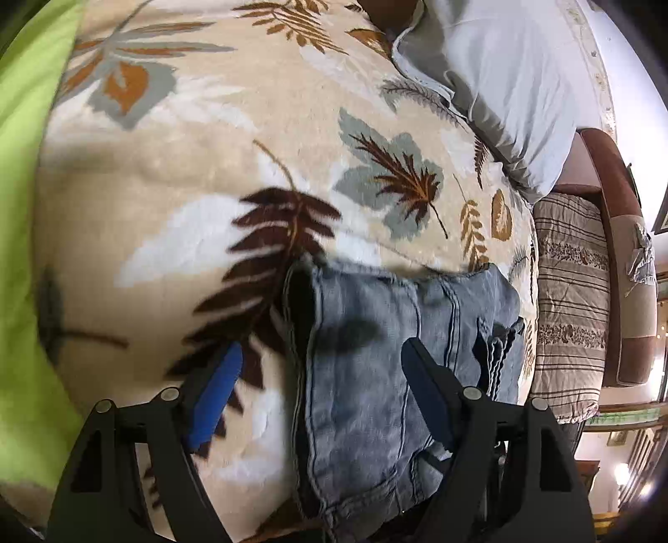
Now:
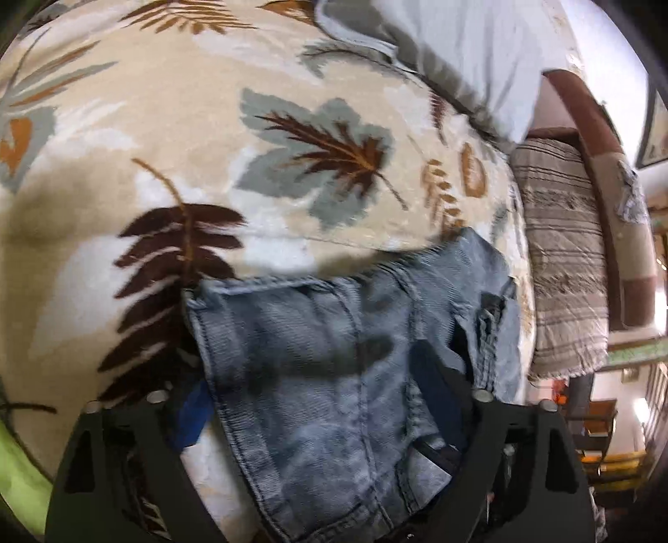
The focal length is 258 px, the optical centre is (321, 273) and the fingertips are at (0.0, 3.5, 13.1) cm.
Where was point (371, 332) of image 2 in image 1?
[427, 324]
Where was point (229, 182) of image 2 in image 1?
[330, 184]
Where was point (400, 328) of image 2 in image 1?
[444, 324]
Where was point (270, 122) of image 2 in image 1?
[359, 142]
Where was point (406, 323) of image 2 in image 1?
[448, 324]
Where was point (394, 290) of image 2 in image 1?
[442, 296]
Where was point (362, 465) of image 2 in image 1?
[396, 442]
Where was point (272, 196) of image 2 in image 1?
[359, 204]
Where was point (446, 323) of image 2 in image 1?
[473, 332]
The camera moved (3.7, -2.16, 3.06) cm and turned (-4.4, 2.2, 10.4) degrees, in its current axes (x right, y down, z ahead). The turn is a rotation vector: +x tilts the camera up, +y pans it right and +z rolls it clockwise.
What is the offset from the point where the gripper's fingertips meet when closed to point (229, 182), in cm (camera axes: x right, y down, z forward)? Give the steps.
Same point in image 1: (330, 184)
Lens distortion: too large to triangulate
Depth by eye ≈ 12.6 cm
Right of the camera ≈ -5.0 cm
Down from the camera ≈ -4.9 cm
Offset = (right, down, depth) - fingertips = (-5.0, -4.9, 12.6) - (0.0, 3.5, 13.1) = (-5.0, -8.4, -0.5) cm
Between the fingers? no
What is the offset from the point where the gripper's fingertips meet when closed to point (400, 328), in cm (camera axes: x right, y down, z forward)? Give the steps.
Same point in image 1: (444, 324)
Lens distortion: small
With the camera's turn undone = (444, 324) rotated by (4.4, -2.2, -10.4) degrees = (436, 282)
Parallax in y = 282 - 328 = -46 px
Pixels from centre = 282 - 273 = 9 px
Depth = (focal length * move down - pixels from centre * move ahead) / parallax = (258 * (-2.16) - 9 * 3.06) / (-46) = (-557.28 - 27.54) / (-46) = -584.82 / (-46) = 12.7 cm
Right of the camera ≈ 4.1 cm
Down from the camera ≈ 2.8 cm
Offset = (right, down, depth) - fingertips = (4.1, 2.8, 12.7) - (0.0, 3.5, 13.1) = (4.1, -0.7, -0.4) cm
Between the fingers? maybe
